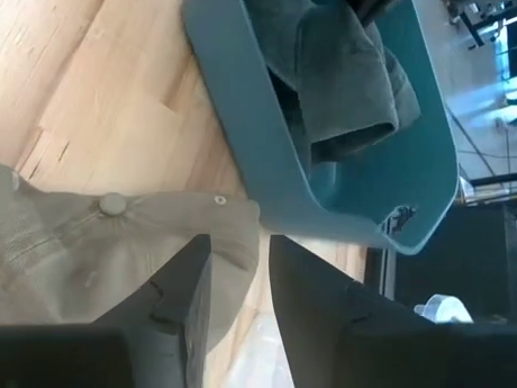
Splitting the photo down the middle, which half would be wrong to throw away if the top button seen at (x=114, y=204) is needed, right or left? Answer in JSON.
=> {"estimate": "left"}
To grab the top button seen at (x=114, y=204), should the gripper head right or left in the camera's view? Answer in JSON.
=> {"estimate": "left"}
